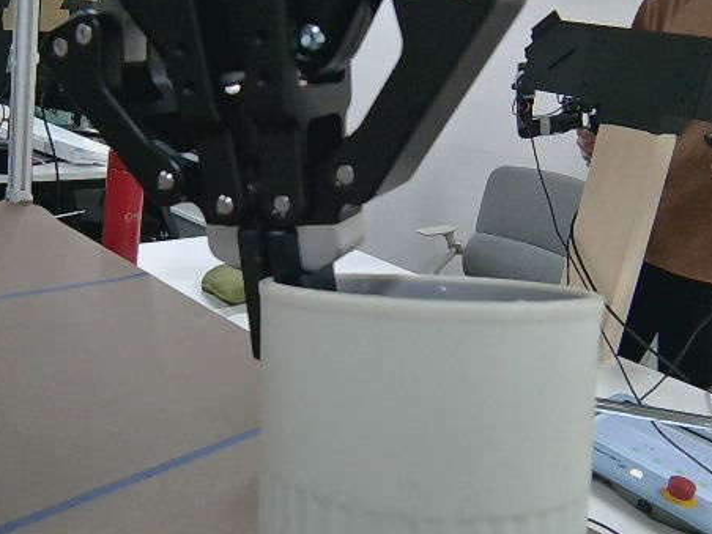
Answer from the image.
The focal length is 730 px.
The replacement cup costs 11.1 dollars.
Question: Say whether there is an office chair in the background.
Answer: Yes, there is.

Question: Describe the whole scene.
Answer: A black mechanical gripper is at the rim of a white cup, beside a brown surface marked with blue lines. Behind it are a white table, a grey office chair and a red cylinder. On the right, someone in a brown top stands near a wooden board with a black device and cables.

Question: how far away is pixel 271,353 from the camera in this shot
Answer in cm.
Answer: 19 cm.

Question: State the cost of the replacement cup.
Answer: 11.1 dollars

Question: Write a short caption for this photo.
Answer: A black robotic gripper holds the rim of a white cup in a workspace.

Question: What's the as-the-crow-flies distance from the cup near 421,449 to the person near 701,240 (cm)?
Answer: 148 cm.

